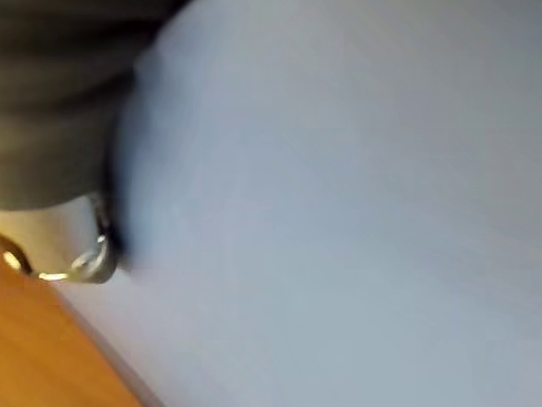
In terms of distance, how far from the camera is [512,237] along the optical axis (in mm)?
79

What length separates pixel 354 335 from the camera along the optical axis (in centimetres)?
11.4

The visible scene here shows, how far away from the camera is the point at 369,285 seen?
100 mm

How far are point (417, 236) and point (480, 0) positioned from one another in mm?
56

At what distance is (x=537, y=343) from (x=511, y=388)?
0.77 inches

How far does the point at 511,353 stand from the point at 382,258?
41 mm

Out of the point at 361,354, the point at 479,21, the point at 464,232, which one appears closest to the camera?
the point at 479,21

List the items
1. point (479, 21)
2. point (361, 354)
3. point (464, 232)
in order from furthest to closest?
point (361, 354) → point (464, 232) → point (479, 21)

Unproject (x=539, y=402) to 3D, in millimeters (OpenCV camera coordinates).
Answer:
(73, 54, 94)

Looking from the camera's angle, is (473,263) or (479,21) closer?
(479,21)

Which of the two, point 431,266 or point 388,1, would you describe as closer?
point 388,1

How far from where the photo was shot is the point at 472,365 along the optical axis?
0.101 metres

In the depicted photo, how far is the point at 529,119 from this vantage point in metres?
0.067

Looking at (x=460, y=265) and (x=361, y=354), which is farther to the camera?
(x=361, y=354)

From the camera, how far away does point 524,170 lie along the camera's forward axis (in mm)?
72

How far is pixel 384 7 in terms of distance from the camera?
0.073 meters

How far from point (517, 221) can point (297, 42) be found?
0.214 feet

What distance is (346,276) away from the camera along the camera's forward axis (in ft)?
0.344

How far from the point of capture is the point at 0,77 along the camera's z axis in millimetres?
87

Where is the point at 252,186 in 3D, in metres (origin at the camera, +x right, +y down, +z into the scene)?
(-0.006, -0.006, 0.111)

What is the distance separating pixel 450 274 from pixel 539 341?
0.082ft

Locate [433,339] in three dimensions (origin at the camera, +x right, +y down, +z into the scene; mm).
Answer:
(47, 40, 100)
